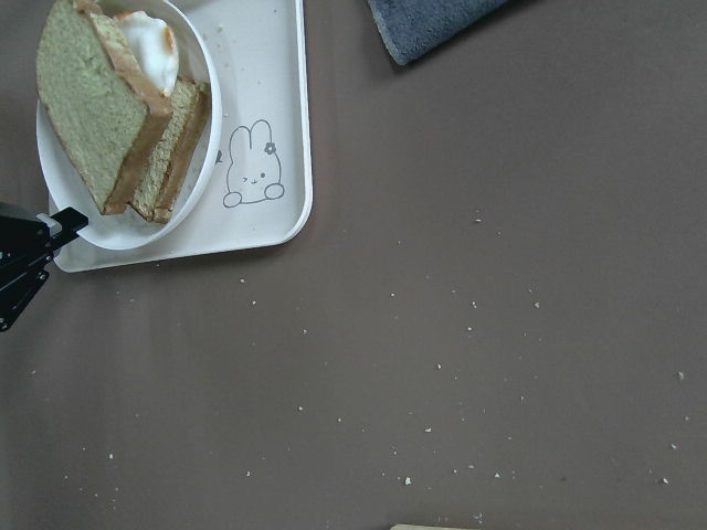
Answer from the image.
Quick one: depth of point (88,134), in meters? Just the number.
0.395
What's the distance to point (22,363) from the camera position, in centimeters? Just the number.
54.1
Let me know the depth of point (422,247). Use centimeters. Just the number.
32.5
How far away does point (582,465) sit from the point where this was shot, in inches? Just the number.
10.8
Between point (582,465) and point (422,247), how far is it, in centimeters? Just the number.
15.1
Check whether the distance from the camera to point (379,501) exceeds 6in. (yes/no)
Yes
